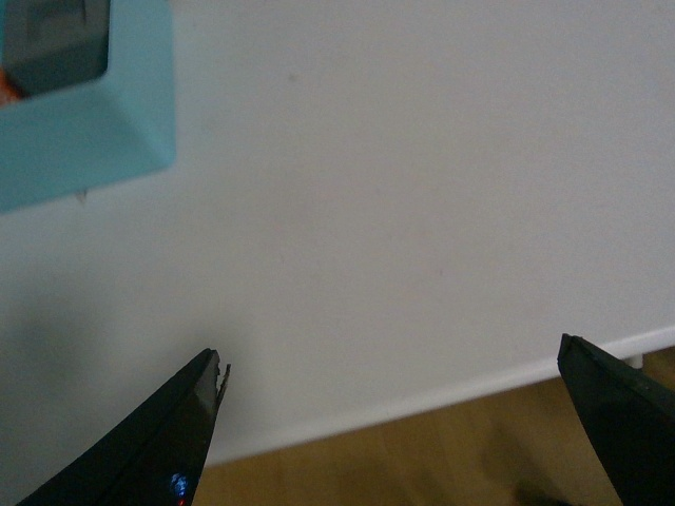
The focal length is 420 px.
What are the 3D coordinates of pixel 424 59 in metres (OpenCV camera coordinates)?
(0.084, -0.194, 0.407)

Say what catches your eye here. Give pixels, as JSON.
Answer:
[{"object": "wooden floor", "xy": [422, 464]}]

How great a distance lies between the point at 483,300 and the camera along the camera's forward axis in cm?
29.8

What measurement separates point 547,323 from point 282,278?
19.3 cm

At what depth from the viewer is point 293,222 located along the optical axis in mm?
345

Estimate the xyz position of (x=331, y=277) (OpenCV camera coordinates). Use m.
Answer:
(-0.005, 0.015, 0.320)

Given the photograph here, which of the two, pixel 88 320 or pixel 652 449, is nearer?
pixel 652 449

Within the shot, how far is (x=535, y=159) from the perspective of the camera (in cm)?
34.3

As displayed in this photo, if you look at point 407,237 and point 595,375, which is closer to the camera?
point 595,375

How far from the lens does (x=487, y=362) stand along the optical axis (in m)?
0.280

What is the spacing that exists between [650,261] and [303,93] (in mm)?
323

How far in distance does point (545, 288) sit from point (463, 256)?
2.39 inches

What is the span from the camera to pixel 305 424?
0.279 metres

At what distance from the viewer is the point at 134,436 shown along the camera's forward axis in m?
0.071

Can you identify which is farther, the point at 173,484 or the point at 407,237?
the point at 407,237

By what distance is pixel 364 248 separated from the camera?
12.89 inches

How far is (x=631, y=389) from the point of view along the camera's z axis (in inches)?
3.05

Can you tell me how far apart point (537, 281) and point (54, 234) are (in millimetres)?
403
